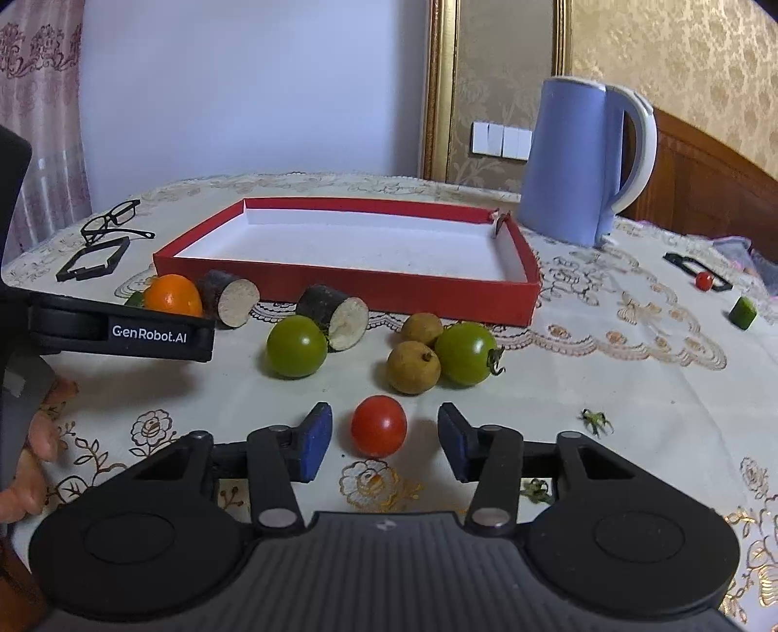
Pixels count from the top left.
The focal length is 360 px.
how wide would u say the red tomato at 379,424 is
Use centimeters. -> 2.4 cm
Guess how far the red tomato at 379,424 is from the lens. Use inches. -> 6.0 in
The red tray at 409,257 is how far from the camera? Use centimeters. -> 34.3 cm
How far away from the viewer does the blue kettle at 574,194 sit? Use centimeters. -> 40.7 cm
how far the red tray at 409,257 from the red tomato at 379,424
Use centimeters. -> 22.1 cm
